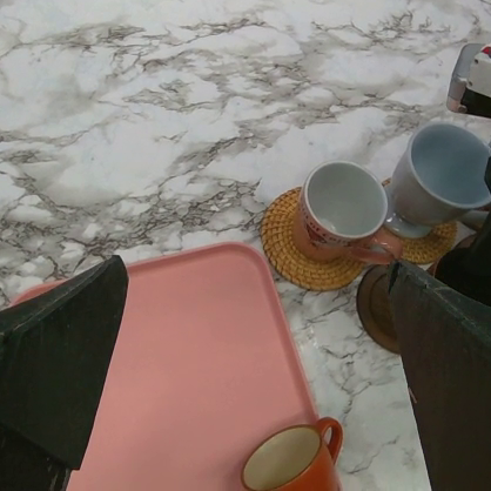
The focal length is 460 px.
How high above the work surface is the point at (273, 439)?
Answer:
15 millimeters
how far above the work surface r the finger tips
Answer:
259 millimeters
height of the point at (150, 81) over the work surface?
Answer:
0 millimeters
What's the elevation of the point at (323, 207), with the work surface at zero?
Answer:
60 millimeters
